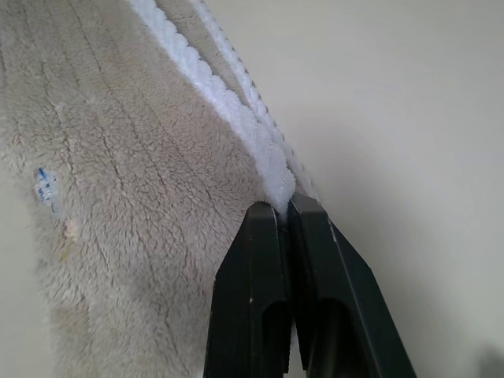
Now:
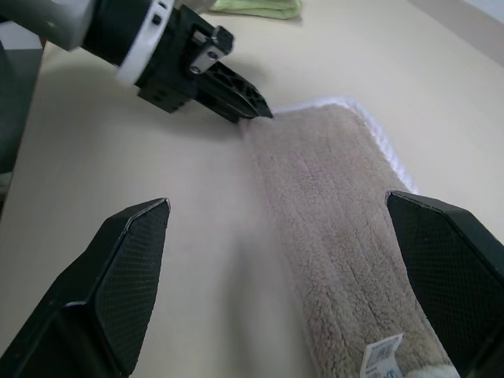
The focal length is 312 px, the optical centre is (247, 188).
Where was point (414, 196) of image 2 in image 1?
on the gripper
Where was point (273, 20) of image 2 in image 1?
out of view
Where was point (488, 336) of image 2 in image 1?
on the gripper
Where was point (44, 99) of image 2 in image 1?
out of view
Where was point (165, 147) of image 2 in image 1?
out of view
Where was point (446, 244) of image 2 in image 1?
on the gripper
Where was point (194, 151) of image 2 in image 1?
out of view
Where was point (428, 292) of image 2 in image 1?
on the gripper
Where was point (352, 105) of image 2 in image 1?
out of view
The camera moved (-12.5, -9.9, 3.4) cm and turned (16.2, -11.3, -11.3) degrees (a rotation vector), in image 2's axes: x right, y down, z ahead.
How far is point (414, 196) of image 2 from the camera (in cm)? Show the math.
In image 1: it moves with the camera, so can't triangulate
Depth ≈ 9.2 cm
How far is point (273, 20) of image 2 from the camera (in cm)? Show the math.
In image 1: out of view, so can't triangulate
Depth ≈ 37.9 cm
